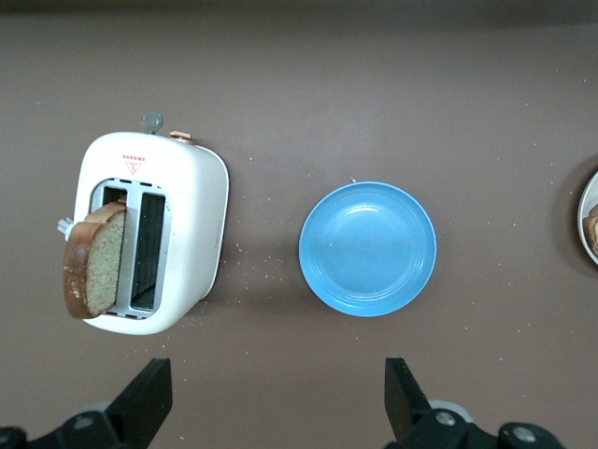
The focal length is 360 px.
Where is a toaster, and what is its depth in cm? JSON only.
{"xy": [173, 180], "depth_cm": 37.6}
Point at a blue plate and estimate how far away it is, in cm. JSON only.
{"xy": [368, 238], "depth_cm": 53.8}
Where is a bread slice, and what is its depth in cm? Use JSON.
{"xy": [94, 245], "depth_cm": 32.8}
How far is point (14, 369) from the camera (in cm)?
57.3
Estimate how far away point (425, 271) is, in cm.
52.9
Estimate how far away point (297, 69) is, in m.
0.52
